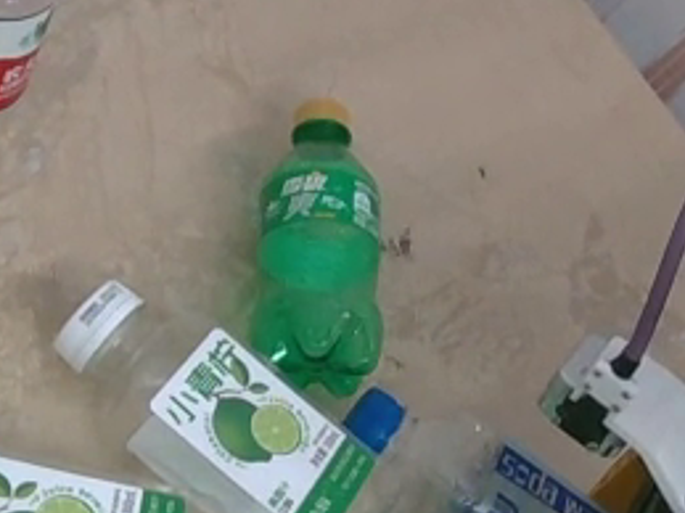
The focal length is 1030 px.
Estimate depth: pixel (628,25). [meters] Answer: 0.860 meters
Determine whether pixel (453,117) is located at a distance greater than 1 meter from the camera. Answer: No
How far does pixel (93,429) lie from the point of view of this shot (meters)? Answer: 0.447 meters
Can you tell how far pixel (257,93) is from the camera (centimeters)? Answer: 59.2 centimeters
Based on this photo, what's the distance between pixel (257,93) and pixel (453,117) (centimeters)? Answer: 13.8 centimeters
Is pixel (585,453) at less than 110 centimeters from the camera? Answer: Yes
